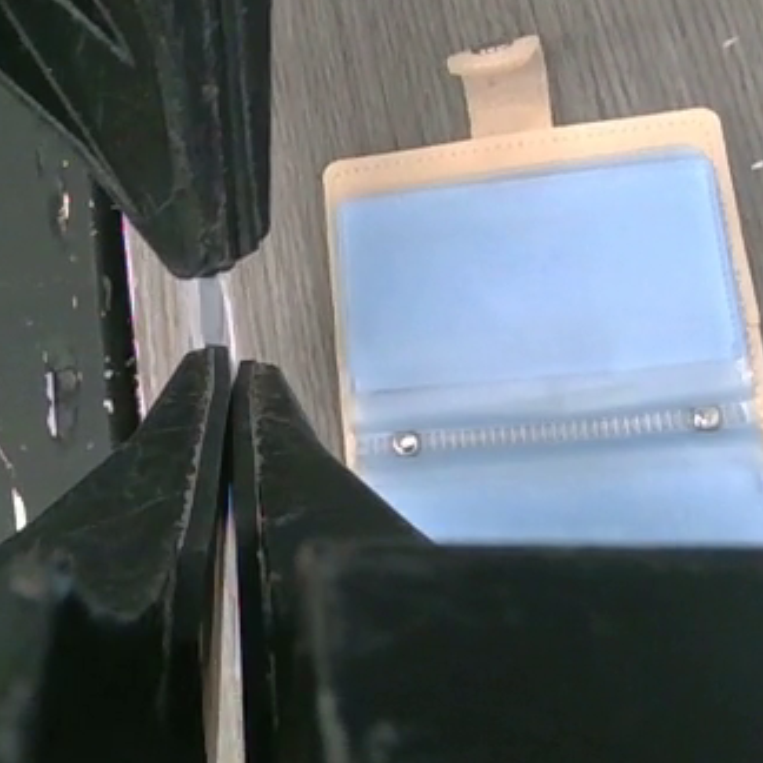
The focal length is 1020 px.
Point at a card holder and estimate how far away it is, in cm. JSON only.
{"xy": [549, 307], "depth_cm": 25.6}
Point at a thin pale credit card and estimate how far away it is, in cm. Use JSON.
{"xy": [215, 316], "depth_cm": 28.5}
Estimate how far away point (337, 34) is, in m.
0.298
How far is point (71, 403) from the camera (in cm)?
29.3
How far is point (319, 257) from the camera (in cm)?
28.3
